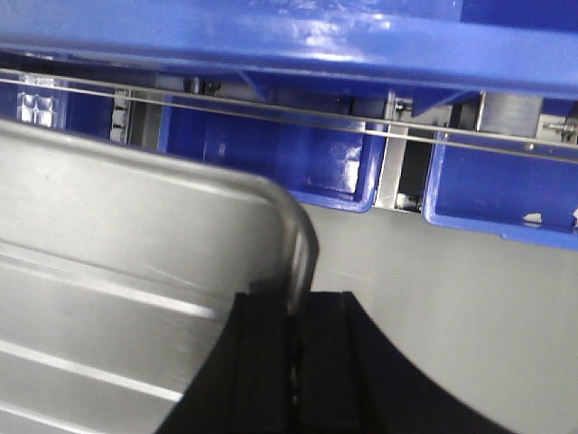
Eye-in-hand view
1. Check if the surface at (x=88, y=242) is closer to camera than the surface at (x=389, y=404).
no
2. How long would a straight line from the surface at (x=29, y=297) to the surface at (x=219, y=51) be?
10.4 cm
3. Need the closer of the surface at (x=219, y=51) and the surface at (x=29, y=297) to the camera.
the surface at (x=219, y=51)
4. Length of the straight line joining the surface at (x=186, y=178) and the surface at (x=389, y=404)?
8.1 cm
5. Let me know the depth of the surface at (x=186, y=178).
12.7 cm
